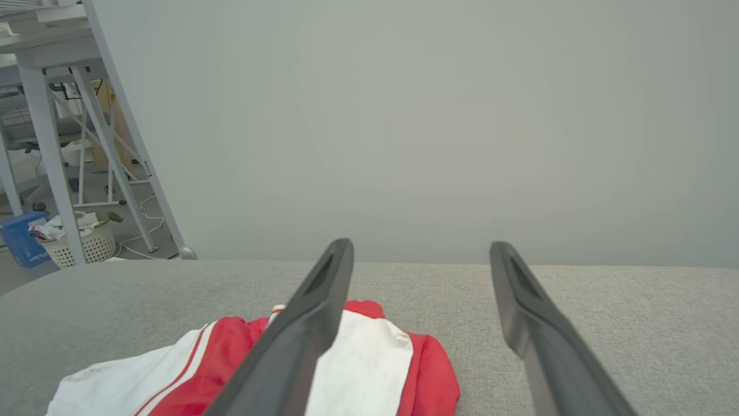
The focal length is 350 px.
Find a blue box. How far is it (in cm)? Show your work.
Position in the image: (24, 246)
Opposite edges: (20, 215), (37, 264)
Span in pixels = √((37 - 20)² + (264 - 215)²) = 52 px
Physical span ≈ 20.5 cm
Depth = focal length × physical span / span in pixels = 350 × 20.5 / 52 = 138.0 cm
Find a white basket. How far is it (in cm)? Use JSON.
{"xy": [98, 243], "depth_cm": 129.2}
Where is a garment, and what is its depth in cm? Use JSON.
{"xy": [127, 407], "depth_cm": 25.1}
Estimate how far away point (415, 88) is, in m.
0.553
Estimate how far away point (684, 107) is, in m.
0.485
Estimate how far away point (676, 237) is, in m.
0.563
